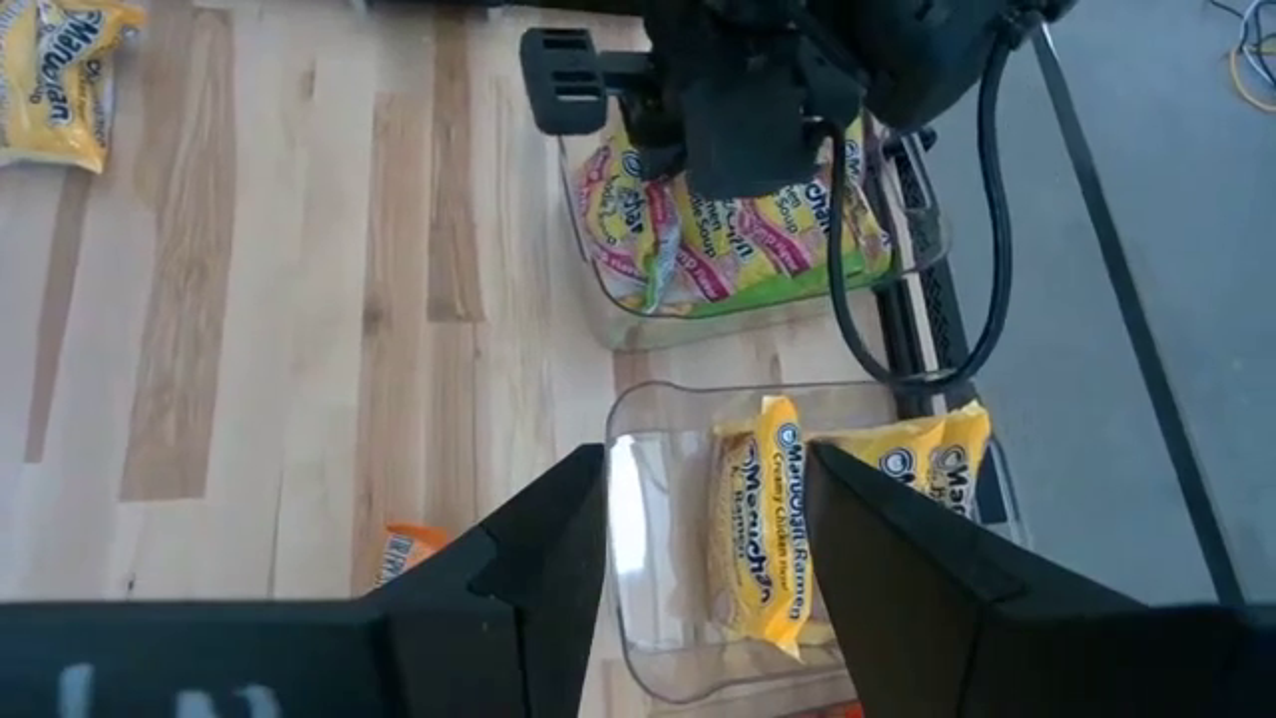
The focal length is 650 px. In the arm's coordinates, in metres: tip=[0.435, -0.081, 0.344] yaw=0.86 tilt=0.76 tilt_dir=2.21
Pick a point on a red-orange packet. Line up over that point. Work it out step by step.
Red-orange packet: at (413, 541)
Where the gripper would land: (553, 578)
Offset right in the picture: about -0.088 m
Offset up in the picture: about 0.018 m
Picture right, in the arm's axes = (cos(yaw), sin(yaw)) = (cos(0.86), sin(0.86)) = (0.652, 0.758)
Picture up, in the arm's axes = (-sin(yaw), cos(yaw)) = (-0.758, 0.652)
Move = offset right * picture right + offset up * picture up = -0.088 * (0.652, 0.758) + 0.018 * (-0.758, 0.652) = (-0.071, -0.055) m
Goal = tip + move = (0.435, -0.081) + (-0.071, -0.055) = (0.364, -0.136) m
Length of the move = sqrt((-0.071)^2 + (-0.055)^2) = 0.090 m
Lined up to begin with (within 0.02 m)? 0.090 >= 0.02, so no
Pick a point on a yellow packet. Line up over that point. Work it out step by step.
Yellow packet: at (760, 551)
Where the gripper would land: (553, 578)
Offset right in the picture: about 0.106 m
Offset up in the picture: about 0.011 m
Picture right, in the arm's axes = (cos(yaw), sin(yaw)) = (cos(0.86), sin(0.86)) = (0.652, 0.758)
Picture up, in the arm's axes = (-sin(yaw), cos(yaw)) = (-0.758, 0.652)
Move = offset right * picture right + offset up * picture up = 0.106 * (0.652, 0.758) + 0.011 * (-0.758, 0.652) = (0.061, 0.088) m
Goal = tip + move = (0.435, -0.081) + (0.061, 0.088) = (0.496, 0.007) m
Length of the move = sqrt(0.061^2 + 0.088^2) = 0.107 m
Lined up to begin with (within 0.02 m)? 0.107 >= 0.02, so no
